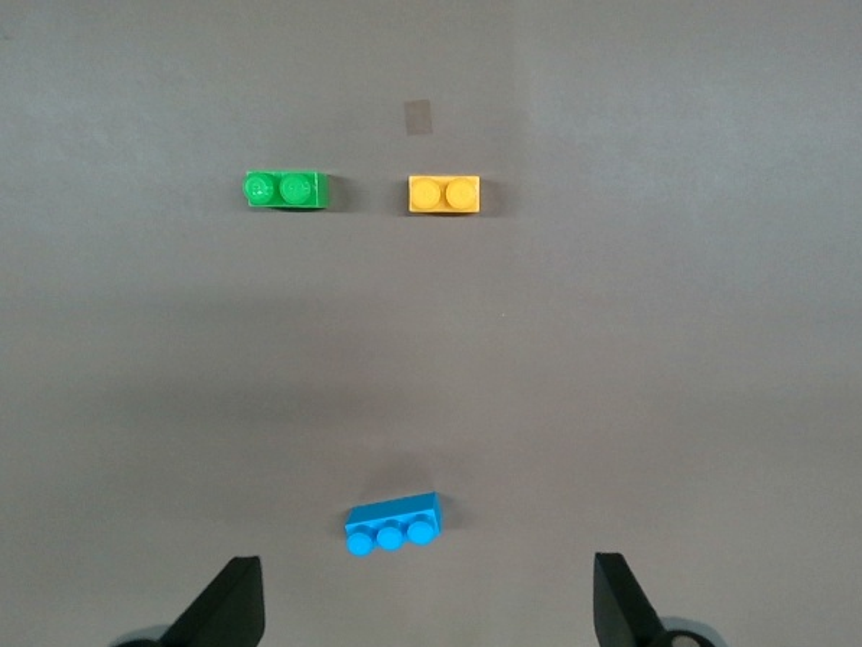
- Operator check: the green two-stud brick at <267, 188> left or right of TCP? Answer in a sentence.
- That's left.
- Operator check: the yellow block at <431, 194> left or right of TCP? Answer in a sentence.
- That's left.
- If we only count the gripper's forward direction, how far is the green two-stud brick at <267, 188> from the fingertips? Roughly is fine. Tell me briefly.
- Close to 0.33 m.
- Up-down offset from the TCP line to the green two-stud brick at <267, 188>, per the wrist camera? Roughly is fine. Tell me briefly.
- Looks like 0.17 m up.
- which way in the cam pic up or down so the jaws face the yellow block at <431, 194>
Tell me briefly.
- Direction: up.
